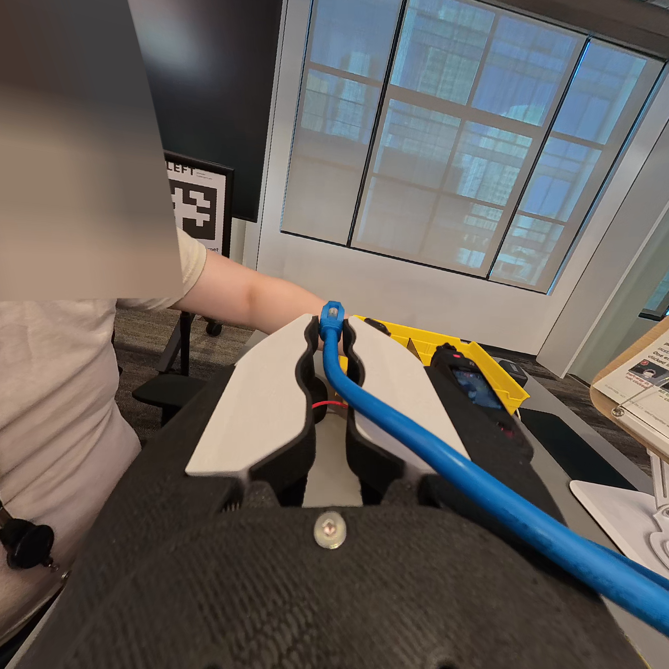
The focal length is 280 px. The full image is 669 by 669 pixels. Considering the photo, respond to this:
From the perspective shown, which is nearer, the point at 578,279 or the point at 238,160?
the point at 238,160

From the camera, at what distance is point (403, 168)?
2.67 m

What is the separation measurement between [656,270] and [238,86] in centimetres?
370.2

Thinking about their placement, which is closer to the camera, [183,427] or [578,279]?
[183,427]

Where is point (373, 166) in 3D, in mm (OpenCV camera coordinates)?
(367, -1592, 2653)

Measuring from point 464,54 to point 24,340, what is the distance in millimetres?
3429

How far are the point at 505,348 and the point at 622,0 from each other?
294.4 centimetres

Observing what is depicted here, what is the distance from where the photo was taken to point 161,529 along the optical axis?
0.176 ft

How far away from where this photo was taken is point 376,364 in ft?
0.32

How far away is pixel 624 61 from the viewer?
7.753 feet

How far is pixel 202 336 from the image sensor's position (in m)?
2.08

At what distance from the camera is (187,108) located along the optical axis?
4.004ft

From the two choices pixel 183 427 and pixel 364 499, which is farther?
pixel 364 499

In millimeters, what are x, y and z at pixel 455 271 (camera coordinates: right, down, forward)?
(1308, -675, 3031)

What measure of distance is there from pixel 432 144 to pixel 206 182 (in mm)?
2558

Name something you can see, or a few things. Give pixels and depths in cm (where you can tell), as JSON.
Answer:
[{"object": "blue plug", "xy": [332, 315], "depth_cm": 13.8}, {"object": "blue cord", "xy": [434, 445]}, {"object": "yellow bin", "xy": [481, 362]}]

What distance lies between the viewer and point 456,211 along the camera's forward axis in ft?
9.24

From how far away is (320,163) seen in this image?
2638mm
